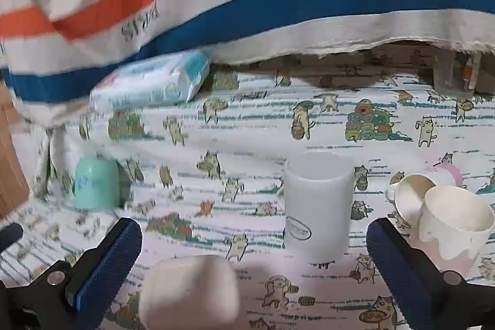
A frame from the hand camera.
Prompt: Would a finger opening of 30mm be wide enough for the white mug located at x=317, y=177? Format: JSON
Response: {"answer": false}

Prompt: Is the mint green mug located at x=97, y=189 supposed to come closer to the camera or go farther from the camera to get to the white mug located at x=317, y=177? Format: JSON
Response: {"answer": "closer"}

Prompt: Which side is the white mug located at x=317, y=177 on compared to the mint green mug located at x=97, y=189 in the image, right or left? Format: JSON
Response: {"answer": "right"}

